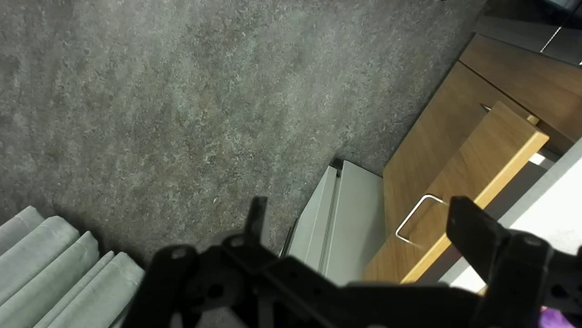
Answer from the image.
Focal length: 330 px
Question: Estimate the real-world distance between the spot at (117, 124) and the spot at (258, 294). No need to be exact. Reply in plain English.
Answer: Around 174 centimeters.

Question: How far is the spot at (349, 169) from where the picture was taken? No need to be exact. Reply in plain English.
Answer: It's roughly 134 centimeters from the lens.

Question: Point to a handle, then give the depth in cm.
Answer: (411, 213), 62 centimeters

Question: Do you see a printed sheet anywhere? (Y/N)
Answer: N

